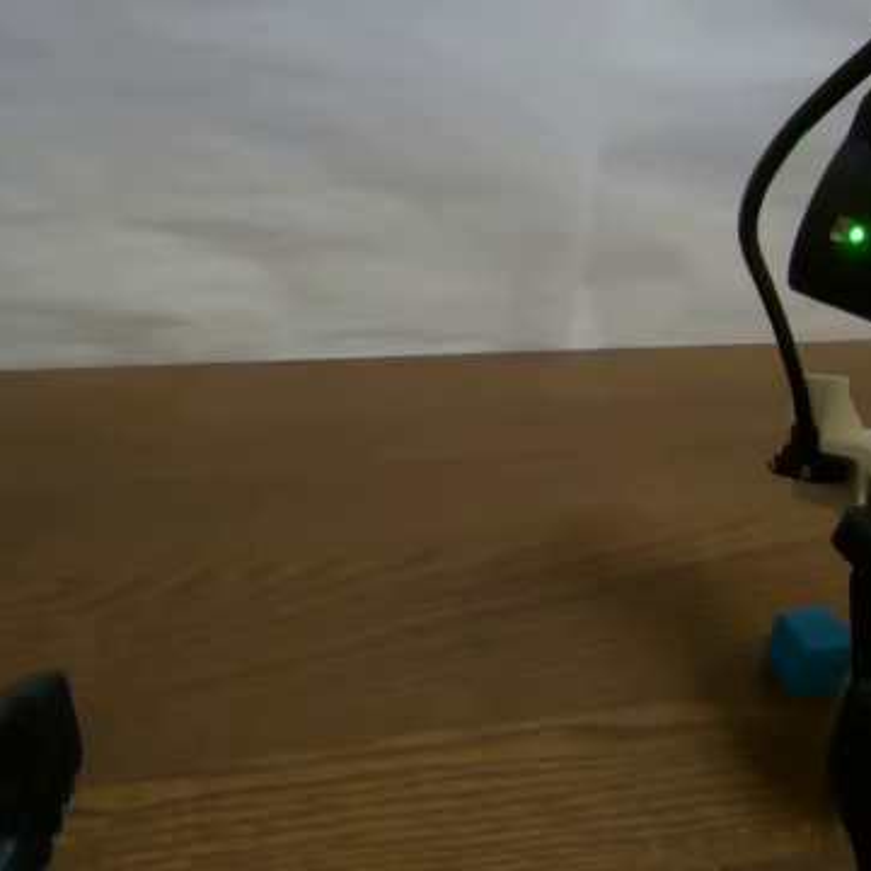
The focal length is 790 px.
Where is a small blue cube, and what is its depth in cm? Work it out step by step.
Location: (809, 649)
Edges: (811, 608), (811, 695)
Size in pixels = 695 − 608 = 87 px
Actual size ≈ 3.8 cm
Distance from the camera = focal length × actual size ÷ size in pixels = 790 × 3.8 ÷ 87 = 34.5 cm
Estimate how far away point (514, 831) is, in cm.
28.1
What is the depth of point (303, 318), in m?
0.63
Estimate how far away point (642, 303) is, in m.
0.68
